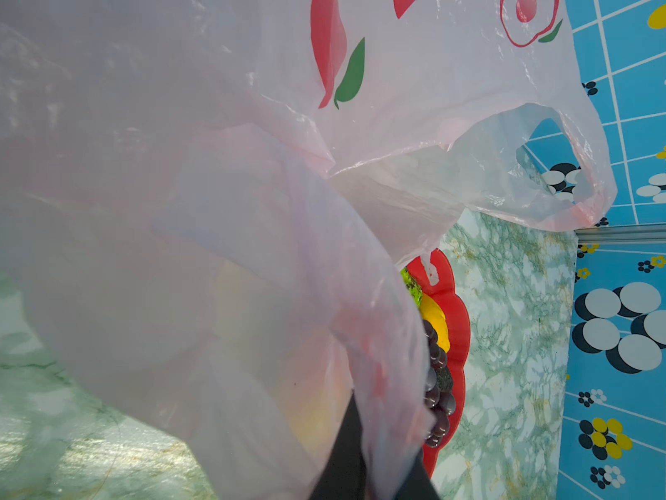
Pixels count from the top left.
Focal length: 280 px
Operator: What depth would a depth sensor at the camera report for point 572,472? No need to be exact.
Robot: 622 mm
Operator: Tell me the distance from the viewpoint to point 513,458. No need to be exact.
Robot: 490 mm
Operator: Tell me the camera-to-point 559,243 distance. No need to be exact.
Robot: 641 mm
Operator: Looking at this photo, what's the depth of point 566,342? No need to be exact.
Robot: 657 mm
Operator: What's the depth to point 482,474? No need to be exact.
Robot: 435 mm
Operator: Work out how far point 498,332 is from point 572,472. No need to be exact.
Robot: 478 mm
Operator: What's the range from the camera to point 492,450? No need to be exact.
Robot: 453 mm
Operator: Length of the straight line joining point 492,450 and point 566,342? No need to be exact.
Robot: 401 mm
